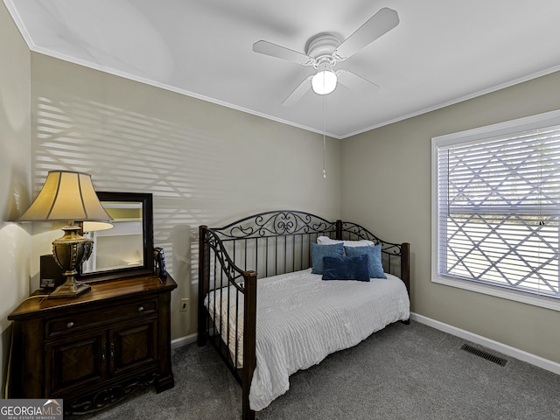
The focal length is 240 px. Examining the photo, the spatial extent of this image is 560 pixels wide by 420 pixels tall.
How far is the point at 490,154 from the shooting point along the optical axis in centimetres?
233

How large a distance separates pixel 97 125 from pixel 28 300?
132 cm

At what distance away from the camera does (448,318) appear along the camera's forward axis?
262 cm

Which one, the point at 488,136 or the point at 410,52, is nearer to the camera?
the point at 410,52

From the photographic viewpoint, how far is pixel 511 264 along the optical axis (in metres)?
2.22

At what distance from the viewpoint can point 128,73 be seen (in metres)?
2.06

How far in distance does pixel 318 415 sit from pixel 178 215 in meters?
1.93

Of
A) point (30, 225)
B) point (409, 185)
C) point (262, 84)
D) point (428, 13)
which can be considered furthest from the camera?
point (409, 185)

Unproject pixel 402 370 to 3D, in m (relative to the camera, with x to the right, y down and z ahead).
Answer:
(1.02, 1.33, 2.01)

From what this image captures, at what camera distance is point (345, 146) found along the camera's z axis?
3.75 metres

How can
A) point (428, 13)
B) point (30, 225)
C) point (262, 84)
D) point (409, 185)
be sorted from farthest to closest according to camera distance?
point (409, 185), point (262, 84), point (30, 225), point (428, 13)

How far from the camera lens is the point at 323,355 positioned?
6.02 feet

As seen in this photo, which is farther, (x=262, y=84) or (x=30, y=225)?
(x=262, y=84)

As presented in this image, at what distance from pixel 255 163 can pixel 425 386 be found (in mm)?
2555

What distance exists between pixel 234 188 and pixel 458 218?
242 centimetres

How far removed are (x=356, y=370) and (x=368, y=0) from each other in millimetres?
2583

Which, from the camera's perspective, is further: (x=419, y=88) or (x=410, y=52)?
(x=419, y=88)

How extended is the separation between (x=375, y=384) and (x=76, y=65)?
3.37 metres

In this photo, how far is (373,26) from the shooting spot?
1.23 m

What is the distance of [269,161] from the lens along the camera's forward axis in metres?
2.99

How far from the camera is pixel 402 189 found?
3027 millimetres

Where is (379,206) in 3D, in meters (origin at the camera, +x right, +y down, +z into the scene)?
(1.34, -0.04, 3.26)

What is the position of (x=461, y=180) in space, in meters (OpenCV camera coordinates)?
(1.89, -0.31, 2.53)
